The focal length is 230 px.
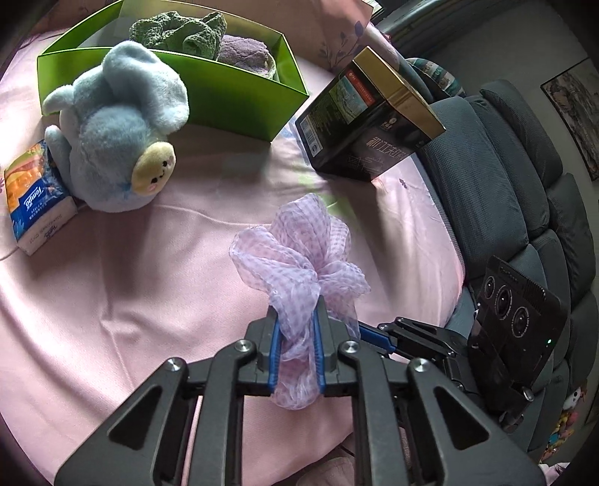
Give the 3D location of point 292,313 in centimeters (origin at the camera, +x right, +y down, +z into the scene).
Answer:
(-0.3, 3.1, 9.8)

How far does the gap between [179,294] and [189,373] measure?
0.075 meters

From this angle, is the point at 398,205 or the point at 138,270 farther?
the point at 398,205

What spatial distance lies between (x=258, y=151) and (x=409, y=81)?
2.615ft

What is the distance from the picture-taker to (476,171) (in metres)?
0.620

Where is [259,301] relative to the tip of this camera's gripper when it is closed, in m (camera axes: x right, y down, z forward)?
(-0.029, 0.006, 0.030)

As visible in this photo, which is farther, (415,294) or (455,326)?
(455,326)

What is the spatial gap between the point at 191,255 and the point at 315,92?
0.372 metres

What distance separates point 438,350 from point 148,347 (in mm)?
197

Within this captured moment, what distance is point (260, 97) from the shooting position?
173 millimetres

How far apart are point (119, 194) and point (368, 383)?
139mm

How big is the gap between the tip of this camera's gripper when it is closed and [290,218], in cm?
5.0

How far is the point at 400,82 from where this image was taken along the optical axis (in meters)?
0.160

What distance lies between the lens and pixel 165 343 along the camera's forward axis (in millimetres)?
111

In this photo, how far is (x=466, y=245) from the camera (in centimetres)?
65.7

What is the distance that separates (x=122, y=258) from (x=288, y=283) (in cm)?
10.7

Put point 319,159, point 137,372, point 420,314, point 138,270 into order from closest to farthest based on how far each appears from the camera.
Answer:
point 137,372, point 138,270, point 319,159, point 420,314

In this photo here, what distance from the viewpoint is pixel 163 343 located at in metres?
0.110

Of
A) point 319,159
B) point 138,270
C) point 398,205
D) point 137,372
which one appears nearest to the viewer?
point 137,372

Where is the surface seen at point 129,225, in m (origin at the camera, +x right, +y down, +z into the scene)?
(-0.115, -0.012, 0.122)

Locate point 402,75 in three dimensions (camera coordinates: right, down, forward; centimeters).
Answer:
(36.0, -59.9, 58.7)

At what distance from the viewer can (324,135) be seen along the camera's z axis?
24.3 centimetres

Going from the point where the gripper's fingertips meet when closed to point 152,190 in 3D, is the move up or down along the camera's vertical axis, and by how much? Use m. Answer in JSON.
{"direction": "up", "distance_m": 0.064}

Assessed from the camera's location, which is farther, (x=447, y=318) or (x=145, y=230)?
(x=447, y=318)

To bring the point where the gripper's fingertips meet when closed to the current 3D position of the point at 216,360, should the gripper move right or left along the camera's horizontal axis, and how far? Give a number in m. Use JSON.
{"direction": "left", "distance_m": 0.028}

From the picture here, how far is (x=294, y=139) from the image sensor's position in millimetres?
262

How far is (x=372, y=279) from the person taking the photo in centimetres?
24.2
